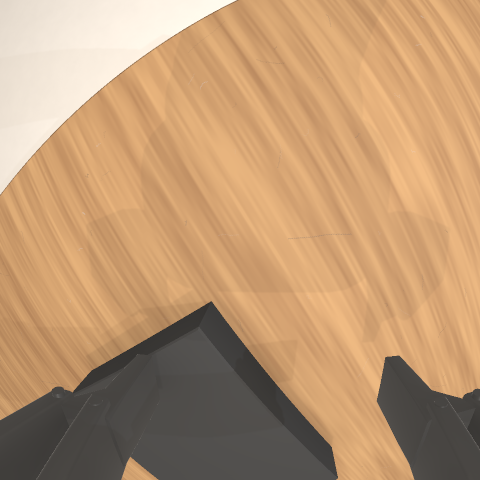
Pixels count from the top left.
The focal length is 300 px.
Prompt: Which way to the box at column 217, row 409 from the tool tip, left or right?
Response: Left.

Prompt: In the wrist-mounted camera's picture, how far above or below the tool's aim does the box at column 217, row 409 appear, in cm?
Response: Down 1.8 cm.

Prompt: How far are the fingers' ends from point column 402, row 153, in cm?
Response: 11.3 cm.

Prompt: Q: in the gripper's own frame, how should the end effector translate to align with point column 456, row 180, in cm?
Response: Right 9.0 cm, up 8.2 cm.

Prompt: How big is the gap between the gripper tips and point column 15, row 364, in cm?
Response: 19.0 cm.

